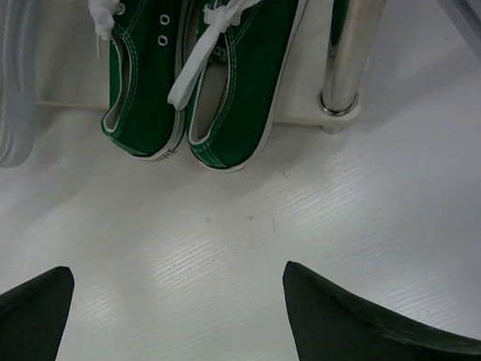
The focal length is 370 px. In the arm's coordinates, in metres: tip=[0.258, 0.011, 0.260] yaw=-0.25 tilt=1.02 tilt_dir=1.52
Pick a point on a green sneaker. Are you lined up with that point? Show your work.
Green sneaker: at (228, 83)
Where the gripper would land if it went straight down: (259, 268)
Offset right in the picture ≈ -0.001 m
Offset up in the picture ≈ 0.137 m
Picture right, in the arm's axes = (cos(yaw), sin(yaw)) = (cos(-0.25), sin(-0.25)) = (0.969, -0.247)
Picture up, in the arm's axes = (-sin(yaw), cos(yaw)) = (0.247, 0.969)
Move = offset right × picture right + offset up × picture up = -0.001 × (0.969, -0.247) + 0.137 × (0.247, 0.969) = (0.033, 0.133) m
Goal = tip + move = (0.258, 0.011) + (0.033, 0.133) = (0.291, 0.144) m
Length of the move = √(0.033² + 0.133²) = 0.137 m
Lined up (within 0.02 m)? 0.137 ≥ 0.02, so no
